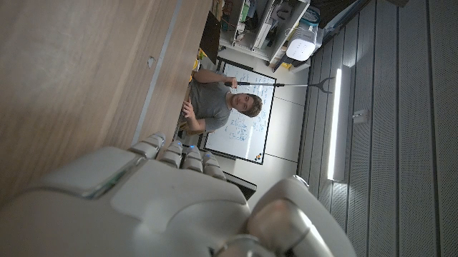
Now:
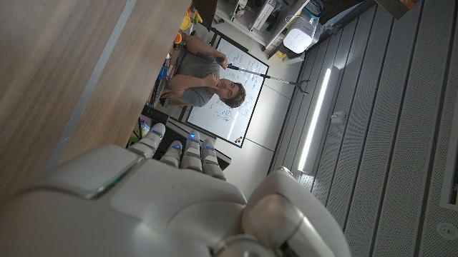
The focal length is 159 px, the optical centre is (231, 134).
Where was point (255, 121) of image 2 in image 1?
[271, 134]
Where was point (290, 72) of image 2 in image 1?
[299, 80]
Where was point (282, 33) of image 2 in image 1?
[283, 46]
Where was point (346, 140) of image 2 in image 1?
[375, 140]
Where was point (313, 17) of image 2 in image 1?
[311, 25]
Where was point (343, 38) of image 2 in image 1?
[347, 36]
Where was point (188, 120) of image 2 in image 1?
[206, 146]
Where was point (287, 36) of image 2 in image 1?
[289, 47]
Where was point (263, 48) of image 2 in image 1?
[267, 63]
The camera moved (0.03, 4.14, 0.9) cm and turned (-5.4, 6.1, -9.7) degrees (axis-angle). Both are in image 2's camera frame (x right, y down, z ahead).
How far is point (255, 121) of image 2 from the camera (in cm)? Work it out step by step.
Same point in image 1: (271, 134)
Lens distortion: small
With the camera's turn undone = (271, 134) rotated by (5.4, -6.1, 9.7) degrees = (254, 124)
Disparity in y = 124 - 121 = 3 px, too small to triangulate
Estimated depth ~ 213.5 cm
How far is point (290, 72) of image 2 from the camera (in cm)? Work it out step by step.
Same point in image 1: (299, 80)
Lens distortion: small, but non-square pixels can throw off triangulation
Estimated depth ~ 225.4 cm
